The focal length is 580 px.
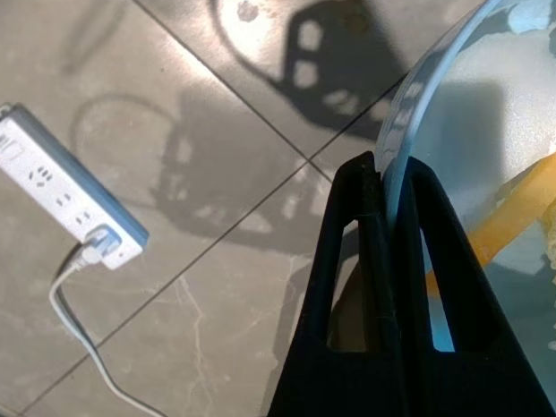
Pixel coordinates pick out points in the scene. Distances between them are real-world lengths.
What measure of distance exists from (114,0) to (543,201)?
1.865 feet

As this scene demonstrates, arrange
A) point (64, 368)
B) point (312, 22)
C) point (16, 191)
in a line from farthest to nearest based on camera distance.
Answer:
point (64, 368), point (16, 191), point (312, 22)

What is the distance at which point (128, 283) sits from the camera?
0.802m

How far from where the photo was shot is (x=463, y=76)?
5.67 inches

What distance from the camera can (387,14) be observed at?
0.612 metres

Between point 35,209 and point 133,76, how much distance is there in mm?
221

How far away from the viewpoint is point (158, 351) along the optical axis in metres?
0.864

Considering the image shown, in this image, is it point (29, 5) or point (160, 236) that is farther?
point (160, 236)

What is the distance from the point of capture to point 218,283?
0.798 metres

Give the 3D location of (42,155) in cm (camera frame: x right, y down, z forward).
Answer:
(-25.9, -6.0, 67.8)

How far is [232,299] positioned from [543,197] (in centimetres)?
69.0

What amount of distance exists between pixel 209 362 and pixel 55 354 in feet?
0.716

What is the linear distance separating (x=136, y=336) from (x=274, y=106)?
0.396 metres

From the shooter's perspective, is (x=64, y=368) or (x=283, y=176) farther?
(x=64, y=368)

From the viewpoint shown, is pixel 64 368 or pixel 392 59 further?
pixel 64 368

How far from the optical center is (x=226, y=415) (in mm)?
929

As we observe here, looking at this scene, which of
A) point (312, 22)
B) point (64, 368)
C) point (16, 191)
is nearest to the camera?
point (312, 22)

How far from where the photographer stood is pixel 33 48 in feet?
2.116

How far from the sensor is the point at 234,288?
80.0 centimetres

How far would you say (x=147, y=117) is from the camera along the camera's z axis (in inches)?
26.81

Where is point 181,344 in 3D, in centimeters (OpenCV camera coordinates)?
(-13.4, 19.3, 85.4)

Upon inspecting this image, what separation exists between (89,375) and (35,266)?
0.199 m

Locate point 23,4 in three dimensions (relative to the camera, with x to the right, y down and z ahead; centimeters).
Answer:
(-25.7, -20.9, 62.2)
